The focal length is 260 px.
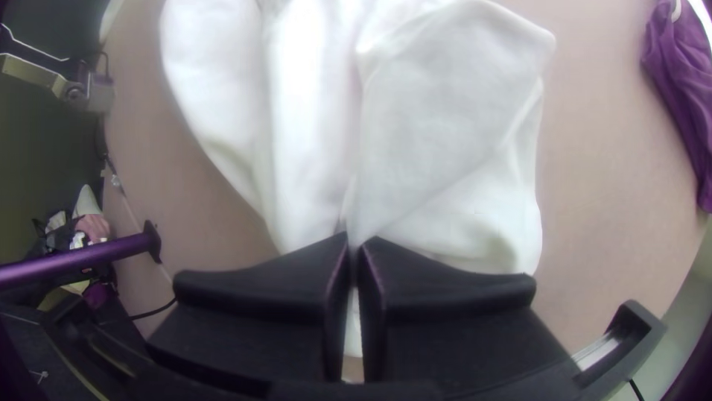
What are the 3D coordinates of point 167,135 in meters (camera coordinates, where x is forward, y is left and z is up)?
(0.241, 0.229, 0.071)

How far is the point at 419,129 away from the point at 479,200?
56mm

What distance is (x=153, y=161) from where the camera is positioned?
25.7 cm

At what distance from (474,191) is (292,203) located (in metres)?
0.102

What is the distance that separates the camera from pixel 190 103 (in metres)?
0.161

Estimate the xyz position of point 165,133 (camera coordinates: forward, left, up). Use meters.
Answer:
(0.241, 0.233, 0.074)

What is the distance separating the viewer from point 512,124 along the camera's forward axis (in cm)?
13.7

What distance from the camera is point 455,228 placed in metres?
0.135

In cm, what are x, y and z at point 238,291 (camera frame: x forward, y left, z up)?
(3.9, 2.0, -1.6)

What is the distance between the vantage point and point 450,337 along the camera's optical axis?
0.120 ft

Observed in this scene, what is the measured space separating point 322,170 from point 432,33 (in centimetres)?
10.5

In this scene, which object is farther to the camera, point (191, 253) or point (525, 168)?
point (191, 253)

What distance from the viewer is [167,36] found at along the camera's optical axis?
5.94 inches

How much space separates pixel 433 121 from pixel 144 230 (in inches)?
15.50

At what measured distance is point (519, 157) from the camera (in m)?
0.141

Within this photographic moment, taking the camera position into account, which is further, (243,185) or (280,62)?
(243,185)

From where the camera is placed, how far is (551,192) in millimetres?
141

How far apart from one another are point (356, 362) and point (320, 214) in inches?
6.59

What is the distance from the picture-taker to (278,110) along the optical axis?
128mm

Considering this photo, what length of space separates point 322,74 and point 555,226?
0.188 m

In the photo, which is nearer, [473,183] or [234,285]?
[234,285]

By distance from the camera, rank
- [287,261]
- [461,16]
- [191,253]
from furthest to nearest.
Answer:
[191,253]
[461,16]
[287,261]

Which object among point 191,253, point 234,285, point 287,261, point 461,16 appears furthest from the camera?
point 191,253
